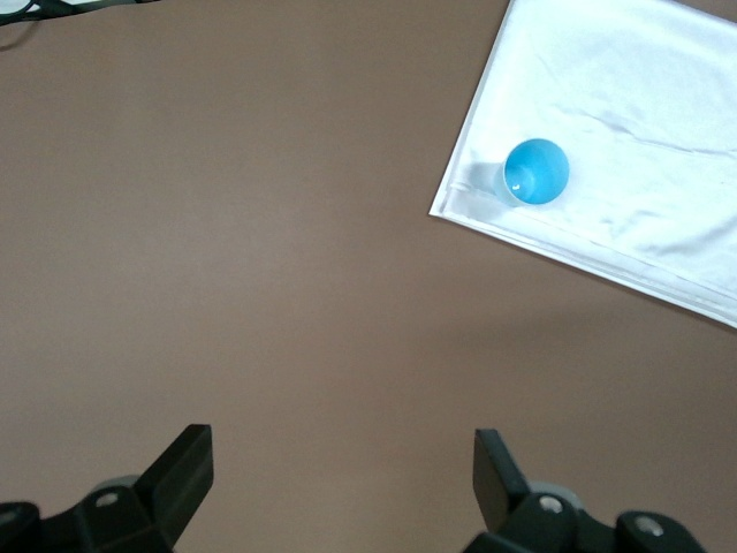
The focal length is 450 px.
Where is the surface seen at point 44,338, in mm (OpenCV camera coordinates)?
(-456, 79, 615)

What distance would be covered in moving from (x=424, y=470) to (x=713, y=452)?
395 mm

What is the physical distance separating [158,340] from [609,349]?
2.019 feet

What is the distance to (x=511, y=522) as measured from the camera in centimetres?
9.9

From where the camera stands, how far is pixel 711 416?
60.1cm

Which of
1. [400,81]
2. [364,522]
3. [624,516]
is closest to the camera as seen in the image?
[624,516]

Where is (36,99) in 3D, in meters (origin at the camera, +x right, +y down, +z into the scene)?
(-0.451, -0.244, 0.595)

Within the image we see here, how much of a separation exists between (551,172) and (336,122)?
27.9 centimetres

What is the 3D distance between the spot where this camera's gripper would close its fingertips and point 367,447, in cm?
48.1

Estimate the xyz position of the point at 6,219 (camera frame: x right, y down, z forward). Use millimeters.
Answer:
(-501, -85, 606)

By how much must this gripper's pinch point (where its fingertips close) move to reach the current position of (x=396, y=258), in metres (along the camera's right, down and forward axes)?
(0.043, -0.093, 0.434)

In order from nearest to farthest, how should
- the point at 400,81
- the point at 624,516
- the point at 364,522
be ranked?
the point at 624,516 < the point at 400,81 < the point at 364,522

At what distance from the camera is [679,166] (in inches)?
22.78

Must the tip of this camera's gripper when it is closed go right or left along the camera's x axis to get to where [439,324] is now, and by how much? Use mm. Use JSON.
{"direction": "right", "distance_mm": 101}

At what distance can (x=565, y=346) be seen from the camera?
0.600m

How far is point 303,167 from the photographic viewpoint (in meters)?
0.593

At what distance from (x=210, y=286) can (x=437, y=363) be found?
0.325 metres

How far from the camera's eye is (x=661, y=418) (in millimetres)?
603

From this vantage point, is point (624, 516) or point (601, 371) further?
point (601, 371)

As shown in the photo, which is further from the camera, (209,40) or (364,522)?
(364,522)

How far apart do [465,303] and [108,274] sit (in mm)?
488

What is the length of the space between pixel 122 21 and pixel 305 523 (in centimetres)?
72.6

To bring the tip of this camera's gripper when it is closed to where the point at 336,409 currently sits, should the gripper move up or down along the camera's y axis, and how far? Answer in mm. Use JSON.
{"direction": "down", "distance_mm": 114}

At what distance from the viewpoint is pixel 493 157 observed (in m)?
0.583

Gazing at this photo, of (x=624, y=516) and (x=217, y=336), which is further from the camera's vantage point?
(x=217, y=336)

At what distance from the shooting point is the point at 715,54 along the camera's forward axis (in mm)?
568

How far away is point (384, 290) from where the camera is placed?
60.1cm
